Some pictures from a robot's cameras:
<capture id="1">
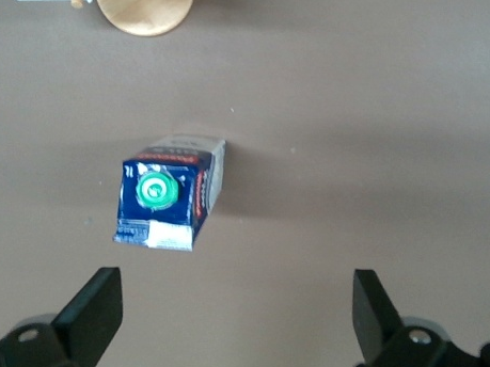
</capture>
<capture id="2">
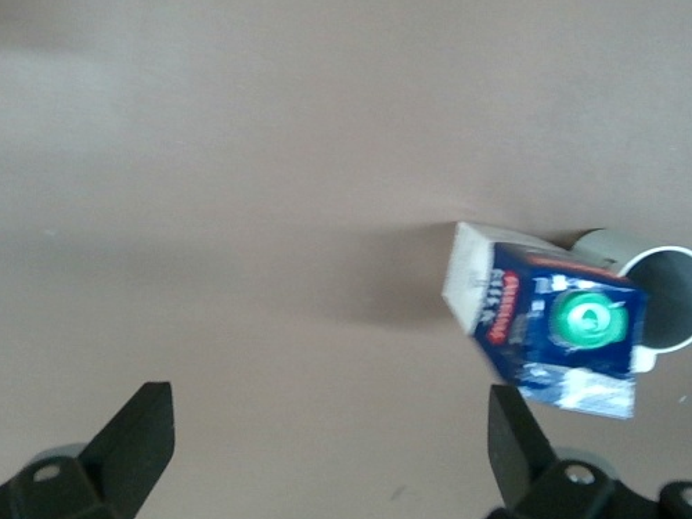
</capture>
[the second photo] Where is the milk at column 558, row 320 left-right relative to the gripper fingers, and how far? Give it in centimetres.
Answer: 11.6 cm right
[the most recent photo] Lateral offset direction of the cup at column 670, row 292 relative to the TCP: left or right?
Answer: right
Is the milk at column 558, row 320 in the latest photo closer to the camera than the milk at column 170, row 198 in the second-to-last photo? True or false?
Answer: true
